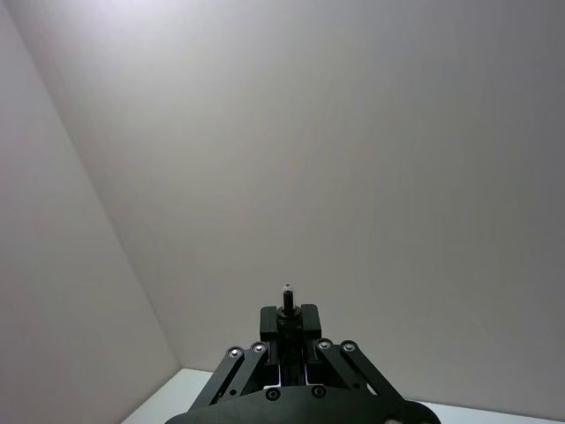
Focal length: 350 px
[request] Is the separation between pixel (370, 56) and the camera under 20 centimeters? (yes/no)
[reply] no
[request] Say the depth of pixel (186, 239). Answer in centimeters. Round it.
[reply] 75 centimeters
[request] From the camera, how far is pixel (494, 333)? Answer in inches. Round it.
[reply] 18 inches
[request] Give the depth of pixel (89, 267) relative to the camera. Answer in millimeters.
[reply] 811 millimeters
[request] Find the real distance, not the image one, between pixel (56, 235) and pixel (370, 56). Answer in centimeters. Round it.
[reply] 74 centimeters
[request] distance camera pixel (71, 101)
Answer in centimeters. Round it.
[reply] 79 centimeters
